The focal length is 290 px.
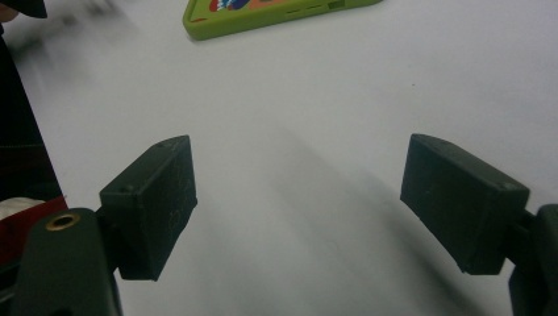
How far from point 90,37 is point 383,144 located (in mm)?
308

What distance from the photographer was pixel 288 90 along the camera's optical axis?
16.8 centimetres

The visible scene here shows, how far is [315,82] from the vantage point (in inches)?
6.48

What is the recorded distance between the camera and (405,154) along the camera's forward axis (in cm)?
12.8

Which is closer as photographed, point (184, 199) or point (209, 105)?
point (184, 199)

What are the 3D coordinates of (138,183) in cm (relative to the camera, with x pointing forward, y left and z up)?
(6.8, 3.3, -0.6)

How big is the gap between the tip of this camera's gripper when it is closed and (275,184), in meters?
0.033

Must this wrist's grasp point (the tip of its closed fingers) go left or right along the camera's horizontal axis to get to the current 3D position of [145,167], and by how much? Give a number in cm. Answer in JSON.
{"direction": "left", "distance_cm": 4.4}

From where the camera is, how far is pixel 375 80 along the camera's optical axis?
151 millimetres

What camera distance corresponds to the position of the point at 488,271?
0.229 ft

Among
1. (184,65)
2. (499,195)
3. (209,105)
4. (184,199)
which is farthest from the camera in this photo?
(184,65)

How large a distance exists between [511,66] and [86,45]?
0.343 metres

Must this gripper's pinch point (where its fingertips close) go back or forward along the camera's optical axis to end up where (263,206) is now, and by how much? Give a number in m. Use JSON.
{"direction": "forward", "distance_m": 0.027}

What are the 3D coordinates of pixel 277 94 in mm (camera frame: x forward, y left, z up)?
(170, 1, 38)

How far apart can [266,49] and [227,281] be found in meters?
0.143

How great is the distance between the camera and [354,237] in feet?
0.390

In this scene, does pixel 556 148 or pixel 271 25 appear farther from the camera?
pixel 271 25

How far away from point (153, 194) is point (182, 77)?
0.516 ft

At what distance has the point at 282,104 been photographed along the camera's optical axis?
0.165 m

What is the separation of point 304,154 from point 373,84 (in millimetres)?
52

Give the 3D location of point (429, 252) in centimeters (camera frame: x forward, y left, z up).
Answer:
(10.8, -5.7, -3.6)

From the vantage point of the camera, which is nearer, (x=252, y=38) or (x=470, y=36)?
(x=470, y=36)

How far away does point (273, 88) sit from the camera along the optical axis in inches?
6.81

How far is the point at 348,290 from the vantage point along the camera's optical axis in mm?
111

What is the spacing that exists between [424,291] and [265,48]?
163 mm

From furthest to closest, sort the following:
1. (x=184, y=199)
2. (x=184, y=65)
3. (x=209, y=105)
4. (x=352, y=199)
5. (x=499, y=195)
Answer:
1. (x=184, y=65)
2. (x=209, y=105)
3. (x=352, y=199)
4. (x=184, y=199)
5. (x=499, y=195)

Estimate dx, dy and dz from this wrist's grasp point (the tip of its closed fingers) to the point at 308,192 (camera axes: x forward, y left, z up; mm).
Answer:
(23, -5, -10)
